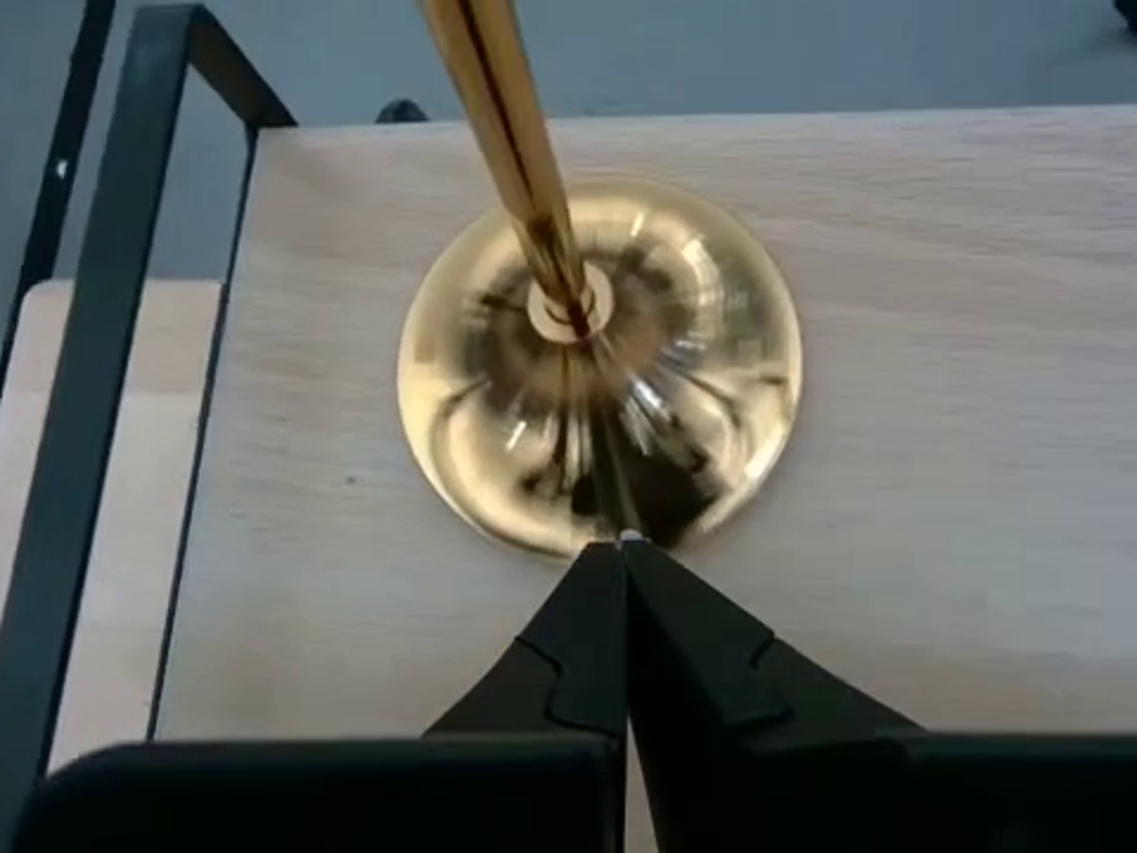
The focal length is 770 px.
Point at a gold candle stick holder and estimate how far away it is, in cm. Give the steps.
Position in the image: (598, 370)
Edge pixels: (428, 271), (790, 295)
Apparent size = √((790 - 428)² + (295 - 271)²) = 363 px
Physical size ≈ 6.3 cm
Depth = focal length × physical size / apparent size = 770 × 6.3 / 363 = 13.4 cm
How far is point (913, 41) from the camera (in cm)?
116.7
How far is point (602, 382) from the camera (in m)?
0.124
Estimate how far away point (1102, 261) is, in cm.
12.0
